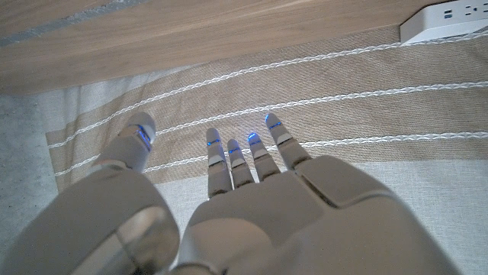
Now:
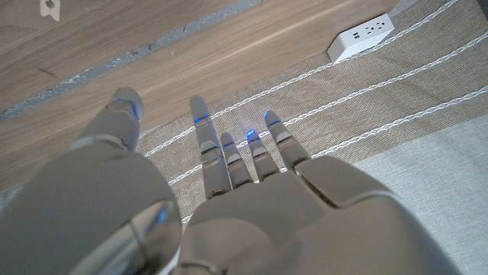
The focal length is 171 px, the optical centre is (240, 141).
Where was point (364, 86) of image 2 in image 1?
[428, 83]
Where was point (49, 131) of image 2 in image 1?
[102, 44]
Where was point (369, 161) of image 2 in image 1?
[393, 165]
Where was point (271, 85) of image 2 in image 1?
[317, 52]
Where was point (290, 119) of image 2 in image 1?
[326, 97]
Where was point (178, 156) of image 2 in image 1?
[206, 100]
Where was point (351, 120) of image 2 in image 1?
[393, 117]
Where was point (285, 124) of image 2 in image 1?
[318, 99]
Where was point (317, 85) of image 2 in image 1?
[371, 66]
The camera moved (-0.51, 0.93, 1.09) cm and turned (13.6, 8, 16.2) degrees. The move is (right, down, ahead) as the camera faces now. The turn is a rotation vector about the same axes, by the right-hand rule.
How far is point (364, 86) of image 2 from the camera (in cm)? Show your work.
Same point in image 1: (428, 83)
Lens distortion: small
Corrected for the turn = (428, 83) rotated by (-13.6, -8, -16.2) degrees = (358, 92)
Disparity in x = 358 − 364 = -6 px, too small to triangulate
Estimated depth ≈ 45.6 cm
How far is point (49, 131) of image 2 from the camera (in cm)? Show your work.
Same point in image 1: (102, 44)
Lens distortion: small, but non-square pixels can throw off triangulation
Estimated depth ≈ 33.9 cm
